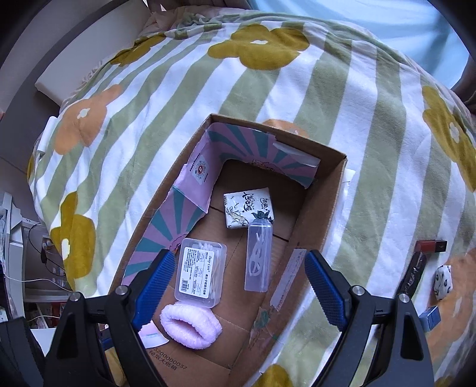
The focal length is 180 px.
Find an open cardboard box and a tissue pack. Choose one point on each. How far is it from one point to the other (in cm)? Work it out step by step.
Open cardboard box: pixel (327, 190), depth: about 17.4 cm
Tissue pack: pixel (248, 208), depth: about 23.7 cm
Offset in the image plane: about 8.2 cm
Depth offset = 23.7 - 17.4 = 6.3 cm
Total distance = sqrt(offset in the image plane^2 + depth offset^2) = sqrt(8.2^2 + 6.3^2) = 10.3 cm
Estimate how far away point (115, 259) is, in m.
0.265
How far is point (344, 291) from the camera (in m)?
0.066
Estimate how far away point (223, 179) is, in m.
0.277
